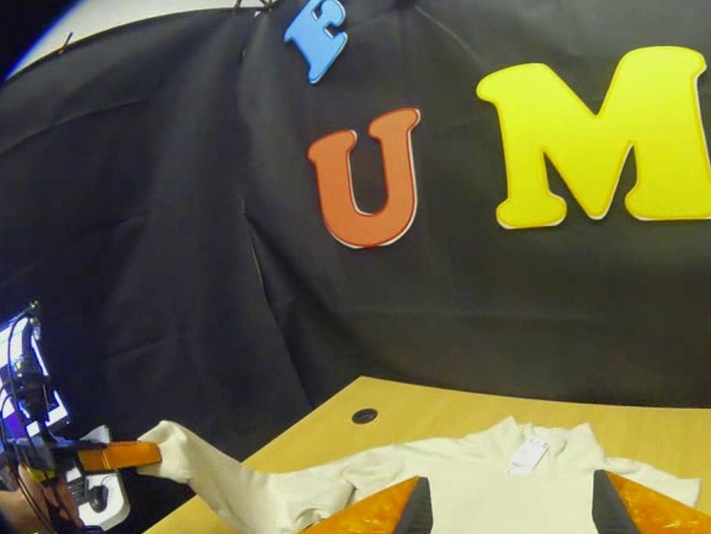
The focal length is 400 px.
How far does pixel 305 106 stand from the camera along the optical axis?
32.76 inches

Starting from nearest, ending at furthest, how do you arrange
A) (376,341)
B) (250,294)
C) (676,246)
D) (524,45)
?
(676,246) → (524,45) → (376,341) → (250,294)

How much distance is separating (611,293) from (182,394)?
1104 mm

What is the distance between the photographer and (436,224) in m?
0.674

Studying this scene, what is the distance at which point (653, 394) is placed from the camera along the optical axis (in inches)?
18.62

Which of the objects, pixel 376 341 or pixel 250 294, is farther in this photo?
pixel 250 294

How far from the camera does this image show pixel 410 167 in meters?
0.683

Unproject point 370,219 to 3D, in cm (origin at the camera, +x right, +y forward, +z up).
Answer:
(2.6, 77.5, 10.5)

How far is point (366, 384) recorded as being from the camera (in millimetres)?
876

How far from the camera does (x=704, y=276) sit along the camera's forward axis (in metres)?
0.388

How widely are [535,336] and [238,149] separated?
2.982 ft

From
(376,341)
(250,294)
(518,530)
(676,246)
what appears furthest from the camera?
(250,294)

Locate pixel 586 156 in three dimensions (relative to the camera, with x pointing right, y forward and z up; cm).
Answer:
(31.7, 47.8, 19.7)

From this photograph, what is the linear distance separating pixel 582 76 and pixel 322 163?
544 millimetres

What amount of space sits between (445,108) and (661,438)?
0.702 m

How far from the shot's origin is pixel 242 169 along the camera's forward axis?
102.8 cm

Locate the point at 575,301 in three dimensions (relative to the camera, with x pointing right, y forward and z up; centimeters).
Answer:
(34.2, 53.8, -5.7)

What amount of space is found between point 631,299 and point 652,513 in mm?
521

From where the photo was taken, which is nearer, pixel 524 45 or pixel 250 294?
pixel 524 45

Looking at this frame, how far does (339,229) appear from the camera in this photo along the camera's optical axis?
83.6 centimetres

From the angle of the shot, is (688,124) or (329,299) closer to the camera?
(688,124)

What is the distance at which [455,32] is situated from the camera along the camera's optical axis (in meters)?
0.578

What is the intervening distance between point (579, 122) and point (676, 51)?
0.688 ft
